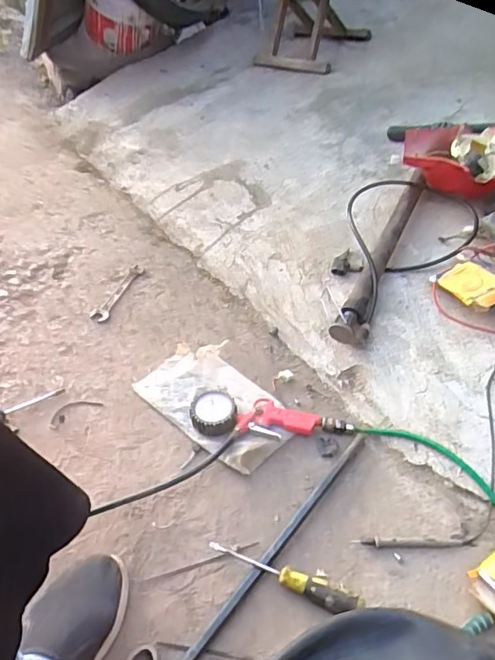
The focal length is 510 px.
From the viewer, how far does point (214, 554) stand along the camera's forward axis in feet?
2.191

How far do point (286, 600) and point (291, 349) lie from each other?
0.440m

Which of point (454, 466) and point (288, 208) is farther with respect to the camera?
point (288, 208)

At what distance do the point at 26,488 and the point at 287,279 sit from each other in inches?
27.91

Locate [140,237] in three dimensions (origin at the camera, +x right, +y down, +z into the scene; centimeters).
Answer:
(-25.8, -22.3, 124.0)

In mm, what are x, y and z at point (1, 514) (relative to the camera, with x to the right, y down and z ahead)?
(-213, 160, 443)

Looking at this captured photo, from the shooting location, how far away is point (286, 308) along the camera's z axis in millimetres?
1006

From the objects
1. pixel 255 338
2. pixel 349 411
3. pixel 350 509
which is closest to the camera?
pixel 350 509

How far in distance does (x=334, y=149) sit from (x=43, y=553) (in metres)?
1.282

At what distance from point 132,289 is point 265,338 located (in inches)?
12.41

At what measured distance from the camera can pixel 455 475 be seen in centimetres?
72.5

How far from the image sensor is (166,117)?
5.674 ft

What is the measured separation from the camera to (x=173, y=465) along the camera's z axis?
0.765 m

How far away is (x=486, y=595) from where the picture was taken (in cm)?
59.7

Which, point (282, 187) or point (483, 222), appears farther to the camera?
point (282, 187)

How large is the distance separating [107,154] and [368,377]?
111.8 centimetres

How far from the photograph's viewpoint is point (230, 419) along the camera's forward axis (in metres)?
0.789

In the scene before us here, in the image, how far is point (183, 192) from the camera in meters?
1.355

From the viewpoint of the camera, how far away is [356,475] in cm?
74.8

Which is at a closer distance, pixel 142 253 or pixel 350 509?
pixel 350 509

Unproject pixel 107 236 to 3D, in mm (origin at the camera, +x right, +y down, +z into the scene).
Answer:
(-338, -225, 1243)

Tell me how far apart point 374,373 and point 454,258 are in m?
0.297

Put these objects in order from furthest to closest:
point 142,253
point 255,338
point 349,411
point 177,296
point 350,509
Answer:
point 142,253, point 177,296, point 255,338, point 349,411, point 350,509
